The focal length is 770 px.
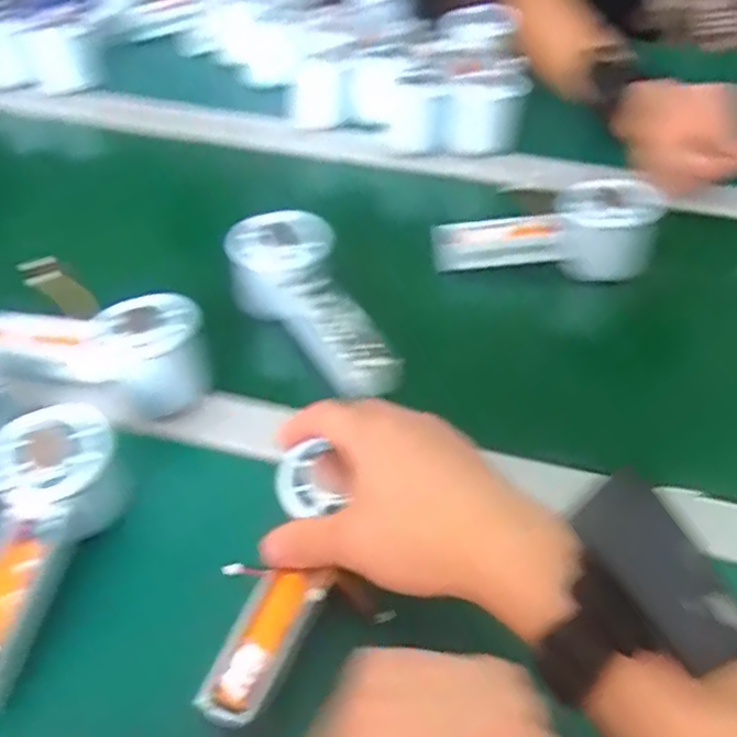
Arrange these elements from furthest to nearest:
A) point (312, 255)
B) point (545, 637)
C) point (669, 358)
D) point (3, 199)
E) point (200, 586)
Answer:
point (3, 199), point (669, 358), point (312, 255), point (200, 586), point (545, 637)

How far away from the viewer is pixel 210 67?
92.2cm

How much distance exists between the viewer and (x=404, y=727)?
0.843ft

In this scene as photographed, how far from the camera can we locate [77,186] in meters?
0.927

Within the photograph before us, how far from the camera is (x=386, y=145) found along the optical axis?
76.4 centimetres

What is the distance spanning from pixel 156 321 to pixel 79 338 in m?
0.065

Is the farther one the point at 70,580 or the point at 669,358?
the point at 669,358

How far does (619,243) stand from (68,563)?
0.439m

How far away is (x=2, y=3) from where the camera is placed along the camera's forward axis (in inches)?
35.62

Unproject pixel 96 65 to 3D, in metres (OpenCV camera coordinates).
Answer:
(-0.288, -0.320, 0.812)

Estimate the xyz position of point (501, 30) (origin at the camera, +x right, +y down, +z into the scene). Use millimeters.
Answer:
(139, -355, 808)

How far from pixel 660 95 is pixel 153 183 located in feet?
1.748

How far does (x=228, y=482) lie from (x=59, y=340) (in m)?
0.149

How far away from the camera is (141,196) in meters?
0.892

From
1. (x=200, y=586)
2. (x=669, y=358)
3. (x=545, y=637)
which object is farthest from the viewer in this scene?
(x=669, y=358)

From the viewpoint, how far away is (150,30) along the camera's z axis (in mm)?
907

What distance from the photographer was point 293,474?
1.323ft

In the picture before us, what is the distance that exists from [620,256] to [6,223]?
81.0 cm

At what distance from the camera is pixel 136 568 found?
452 millimetres

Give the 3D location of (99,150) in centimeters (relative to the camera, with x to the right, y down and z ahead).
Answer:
(-29.2, -23.7, 83.4)

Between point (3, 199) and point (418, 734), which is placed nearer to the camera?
point (418, 734)

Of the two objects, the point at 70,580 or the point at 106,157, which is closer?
the point at 70,580

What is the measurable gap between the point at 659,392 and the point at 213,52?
0.627m
